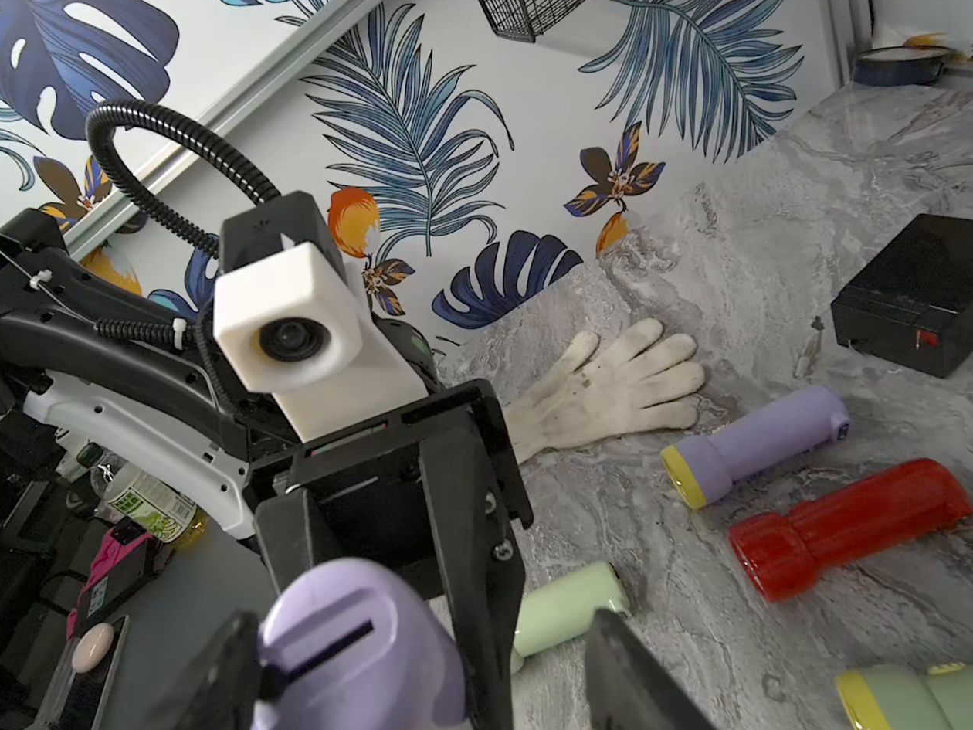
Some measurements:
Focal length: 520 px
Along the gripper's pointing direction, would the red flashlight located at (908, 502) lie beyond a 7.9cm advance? Yes.
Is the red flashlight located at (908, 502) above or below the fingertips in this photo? Above.
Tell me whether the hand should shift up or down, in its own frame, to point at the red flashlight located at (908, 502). Down.
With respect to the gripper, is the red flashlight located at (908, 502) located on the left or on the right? Right.
